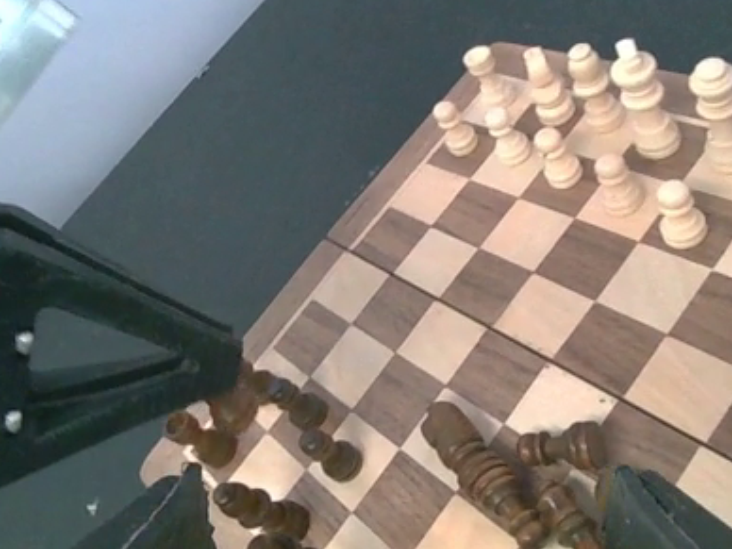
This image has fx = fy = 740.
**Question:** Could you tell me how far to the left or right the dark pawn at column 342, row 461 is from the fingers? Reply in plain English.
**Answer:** The sideways correction needed to align the end effector with the dark pawn at column 342, row 461 is 2.2 cm left.

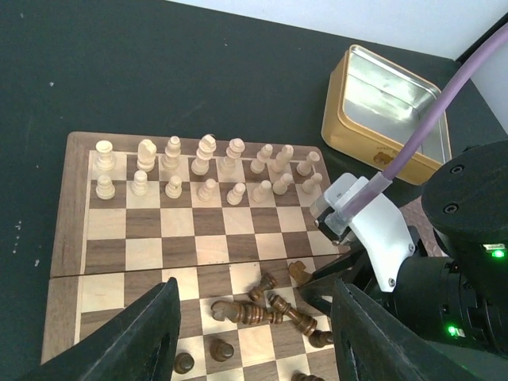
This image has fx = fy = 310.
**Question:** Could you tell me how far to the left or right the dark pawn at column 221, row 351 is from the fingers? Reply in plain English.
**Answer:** The sideways correction needed to align the end effector with the dark pawn at column 221, row 351 is 3.0 cm left.

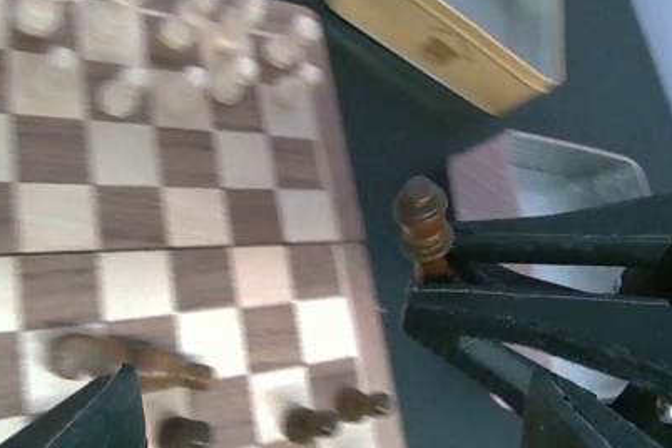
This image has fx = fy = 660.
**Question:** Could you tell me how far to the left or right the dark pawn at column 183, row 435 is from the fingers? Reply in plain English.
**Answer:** The sideways correction needed to align the end effector with the dark pawn at column 183, row 435 is 5.7 cm left.

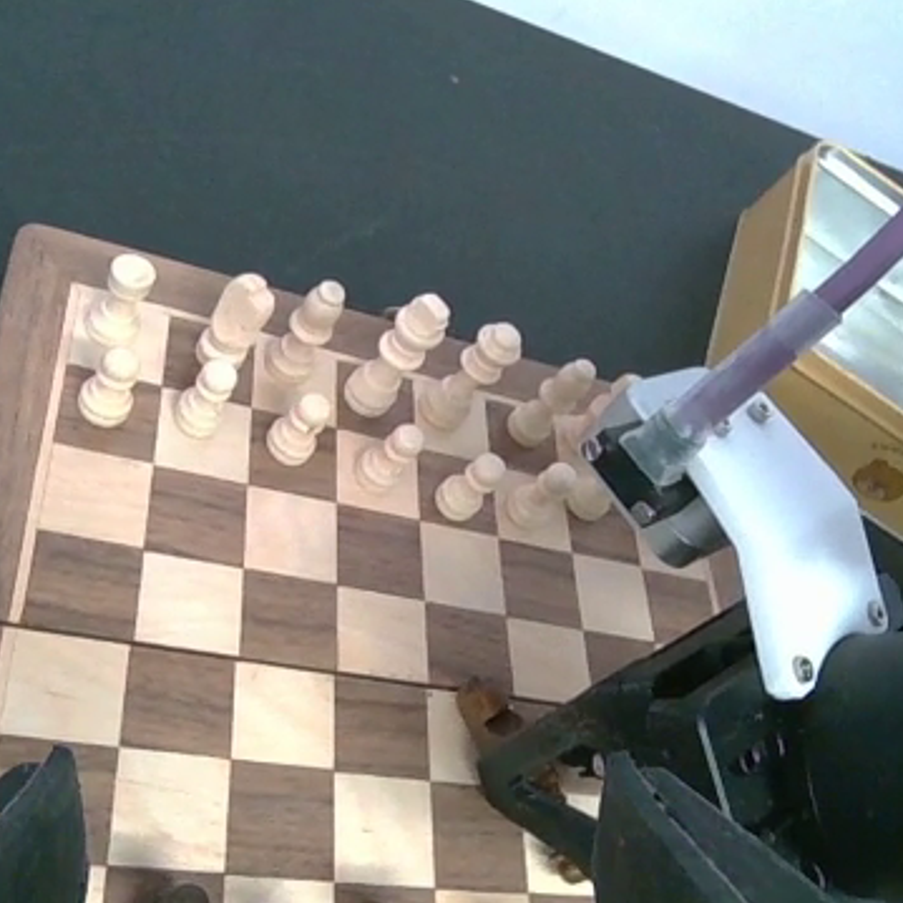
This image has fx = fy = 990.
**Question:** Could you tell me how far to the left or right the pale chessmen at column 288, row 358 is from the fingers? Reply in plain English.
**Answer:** The sideways correction needed to align the end effector with the pale chessmen at column 288, row 358 is 2.1 cm left.

